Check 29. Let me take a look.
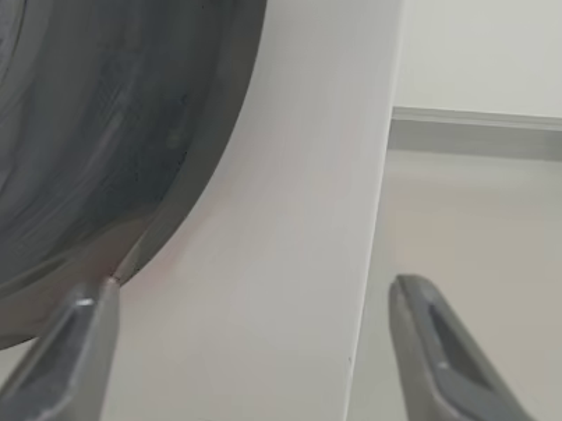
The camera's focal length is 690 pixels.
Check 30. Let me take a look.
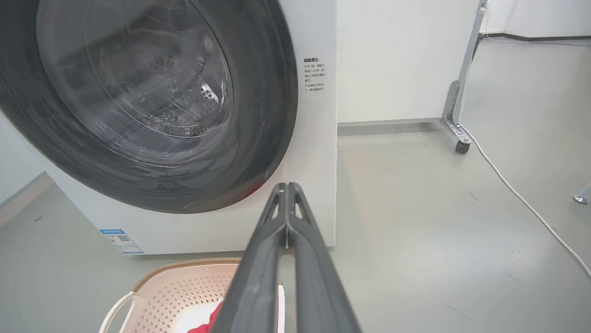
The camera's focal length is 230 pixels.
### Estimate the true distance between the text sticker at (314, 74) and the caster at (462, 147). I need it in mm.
Approximately 851 mm

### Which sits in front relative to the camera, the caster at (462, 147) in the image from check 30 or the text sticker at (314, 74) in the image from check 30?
The text sticker

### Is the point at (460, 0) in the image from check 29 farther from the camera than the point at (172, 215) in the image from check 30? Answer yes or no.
Yes

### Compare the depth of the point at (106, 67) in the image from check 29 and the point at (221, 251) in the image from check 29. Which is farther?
The point at (221, 251) in the image from check 29

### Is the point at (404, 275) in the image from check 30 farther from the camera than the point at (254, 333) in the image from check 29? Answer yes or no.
Yes

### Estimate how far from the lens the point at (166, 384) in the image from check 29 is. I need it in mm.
Approximately 464 mm

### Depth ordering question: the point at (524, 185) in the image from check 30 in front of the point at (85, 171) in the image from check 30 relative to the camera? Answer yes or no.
No

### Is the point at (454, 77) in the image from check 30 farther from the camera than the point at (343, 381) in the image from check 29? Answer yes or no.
Yes

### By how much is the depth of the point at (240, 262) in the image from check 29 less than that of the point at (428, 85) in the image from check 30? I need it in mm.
524 mm

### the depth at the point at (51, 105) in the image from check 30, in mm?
Approximately 368 mm

